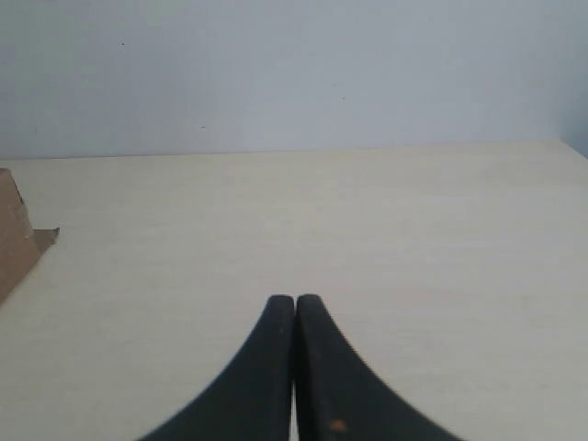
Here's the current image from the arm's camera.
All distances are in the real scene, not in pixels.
Q: How far from point (138,146) is point (409,232)?
A: 416 mm
Q: How far into the scene is point (216,38), counting from the camera?
A: 591 mm
Q: Along the viewing direction, how far away is point (28,212)?
A: 544 mm
Q: what depth is point (409,232) at
A: 489 mm
Q: Guess how far point (138,146) is from the lens.
A: 673 mm
Q: Can you tell me whether point (560,396) or point (530,234) is closer to the camera?
A: Point (560,396)
Q: i need the depth for point (274,188)
A: 581 mm
